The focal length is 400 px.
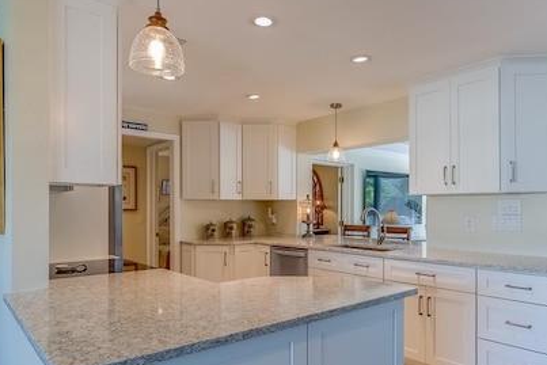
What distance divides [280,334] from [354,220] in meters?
4.14

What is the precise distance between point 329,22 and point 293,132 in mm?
2738

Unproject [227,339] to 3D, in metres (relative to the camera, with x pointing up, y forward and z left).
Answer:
(-0.47, 1.18, 0.13)

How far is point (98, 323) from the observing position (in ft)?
4.34

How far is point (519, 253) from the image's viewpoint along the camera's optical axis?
287 cm

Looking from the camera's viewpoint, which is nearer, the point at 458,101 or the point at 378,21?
the point at 378,21

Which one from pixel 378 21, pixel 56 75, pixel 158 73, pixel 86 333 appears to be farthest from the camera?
pixel 378 21

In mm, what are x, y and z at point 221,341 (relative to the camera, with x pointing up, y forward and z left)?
(-470, 1165, 149)

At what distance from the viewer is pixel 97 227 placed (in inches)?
116

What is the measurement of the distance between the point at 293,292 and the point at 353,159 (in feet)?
12.5

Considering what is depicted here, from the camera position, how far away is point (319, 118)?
475cm

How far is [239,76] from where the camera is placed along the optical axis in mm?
3309

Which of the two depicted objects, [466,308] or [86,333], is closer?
[86,333]

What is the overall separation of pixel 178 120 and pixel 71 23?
9.40 feet

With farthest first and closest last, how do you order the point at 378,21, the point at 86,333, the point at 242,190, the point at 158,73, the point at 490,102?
1. the point at 242,190
2. the point at 490,102
3. the point at 378,21
4. the point at 158,73
5. the point at 86,333

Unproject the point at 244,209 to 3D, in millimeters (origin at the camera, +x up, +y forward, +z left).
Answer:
(-368, 5280, 358)

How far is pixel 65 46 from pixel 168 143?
3002mm

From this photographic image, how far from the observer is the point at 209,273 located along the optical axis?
4.48 metres

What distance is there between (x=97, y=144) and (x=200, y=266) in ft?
8.85

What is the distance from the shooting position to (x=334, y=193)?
17.6ft

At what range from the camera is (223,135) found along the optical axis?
4749 mm

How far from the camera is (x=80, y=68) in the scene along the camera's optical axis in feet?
6.54
